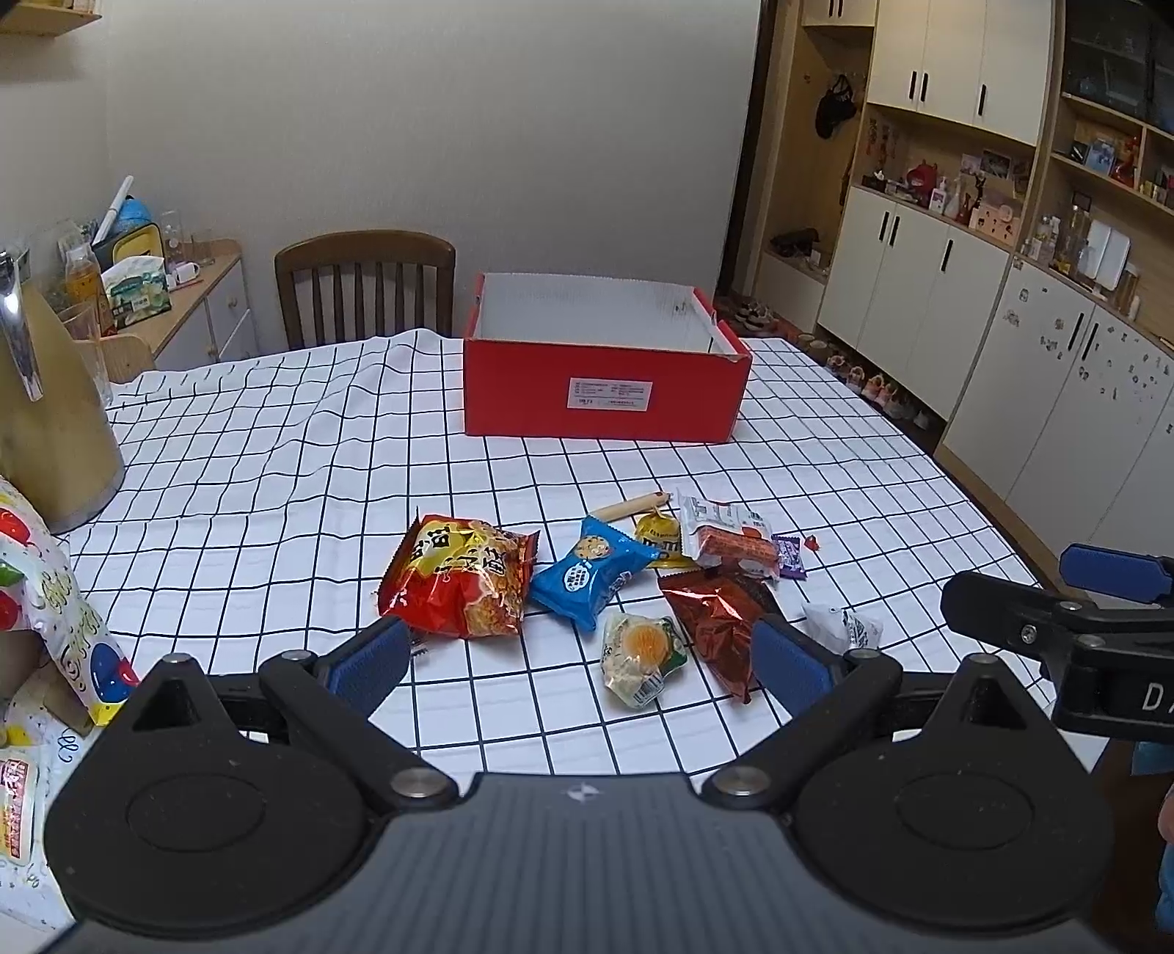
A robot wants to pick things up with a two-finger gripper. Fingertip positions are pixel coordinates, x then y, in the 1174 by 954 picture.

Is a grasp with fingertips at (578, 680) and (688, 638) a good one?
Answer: No

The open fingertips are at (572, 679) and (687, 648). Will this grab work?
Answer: No

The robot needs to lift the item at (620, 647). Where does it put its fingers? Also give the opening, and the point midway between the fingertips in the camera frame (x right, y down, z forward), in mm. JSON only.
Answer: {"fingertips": [[581, 648], [693, 683]], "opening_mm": 79, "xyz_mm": [38, 118, 351]}

